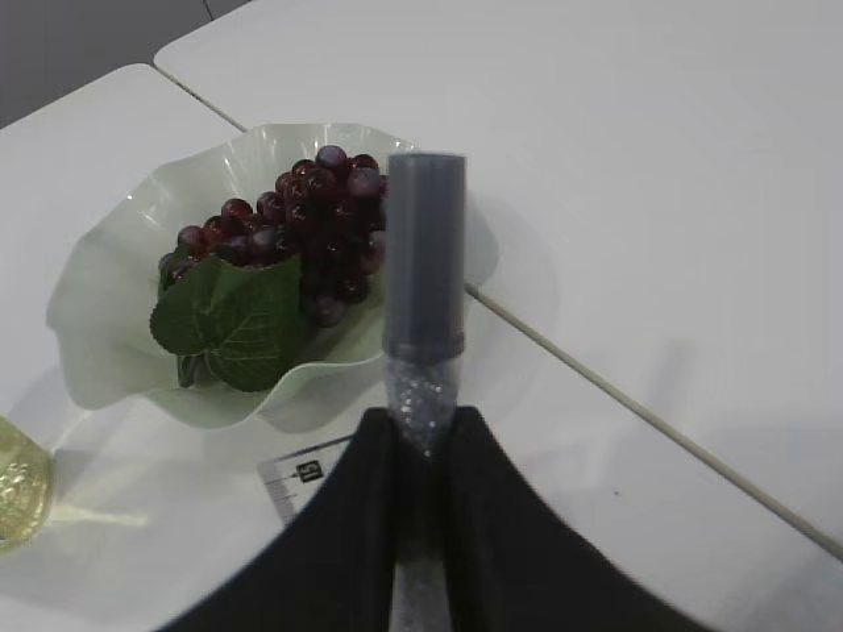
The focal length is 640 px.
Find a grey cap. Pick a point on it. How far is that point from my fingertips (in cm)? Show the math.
Where the fingertips would meet: pixel (417, 426), depth ≈ 12.1 cm
Grey cap: pixel (426, 200), depth ≈ 9.9 cm
Forward = object depth − fingertip depth = 9.9 − 12.1 = -2.2 cm
Right of the fingertips ≈ 0.1 cm
Down from the fingertips ≈ -3.9 cm
Straight-line distance = √(forward² + right² + down²) = √((-2.2)² + 0.1² + (-3.9)²) = 4.5 cm
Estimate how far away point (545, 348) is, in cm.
32.9
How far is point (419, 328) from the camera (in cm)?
10.4
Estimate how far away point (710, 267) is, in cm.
33.9
